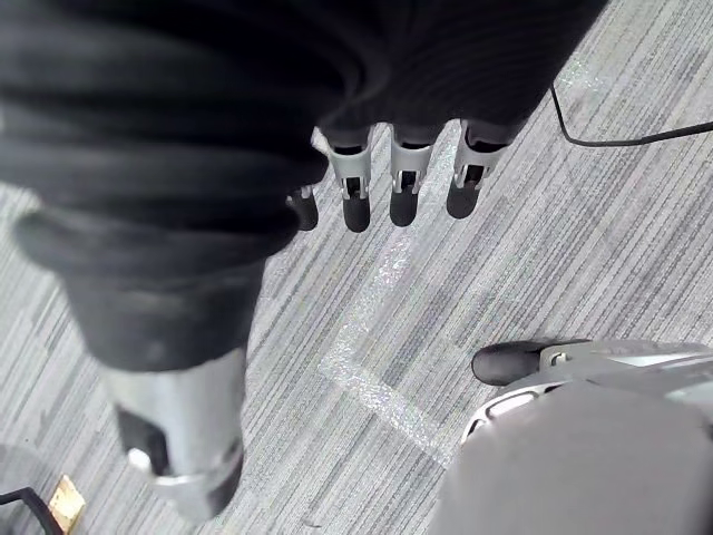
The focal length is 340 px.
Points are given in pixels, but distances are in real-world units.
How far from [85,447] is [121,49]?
110.9 cm

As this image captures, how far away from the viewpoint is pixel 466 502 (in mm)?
184

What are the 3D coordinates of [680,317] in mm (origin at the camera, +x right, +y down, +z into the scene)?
(477, 52, 478)

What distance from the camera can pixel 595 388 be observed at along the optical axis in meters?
0.188

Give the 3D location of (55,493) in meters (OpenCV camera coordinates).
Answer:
(-0.744, 0.540, 0.839)

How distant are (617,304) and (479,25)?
0.591 metres

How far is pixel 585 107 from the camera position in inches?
21.28

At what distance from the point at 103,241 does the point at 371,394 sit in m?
0.591

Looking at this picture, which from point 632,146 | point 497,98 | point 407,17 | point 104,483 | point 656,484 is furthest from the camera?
point 104,483

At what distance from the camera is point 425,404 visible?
1.861 ft

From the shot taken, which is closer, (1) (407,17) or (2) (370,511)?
(1) (407,17)

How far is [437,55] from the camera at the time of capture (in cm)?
6.4

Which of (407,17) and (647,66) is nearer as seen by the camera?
(407,17)

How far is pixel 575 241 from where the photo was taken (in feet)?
1.731

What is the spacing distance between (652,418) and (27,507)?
1.340 metres

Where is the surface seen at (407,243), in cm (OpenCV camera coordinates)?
(10.7, -6.7, 60.4)

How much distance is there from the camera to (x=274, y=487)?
632 millimetres

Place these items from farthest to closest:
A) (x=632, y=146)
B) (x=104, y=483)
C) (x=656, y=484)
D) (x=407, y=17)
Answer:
(x=104, y=483), (x=632, y=146), (x=656, y=484), (x=407, y=17)

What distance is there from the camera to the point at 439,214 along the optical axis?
592 mm

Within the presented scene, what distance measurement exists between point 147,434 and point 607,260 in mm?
627

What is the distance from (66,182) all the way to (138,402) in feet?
0.126

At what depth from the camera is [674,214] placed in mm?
494
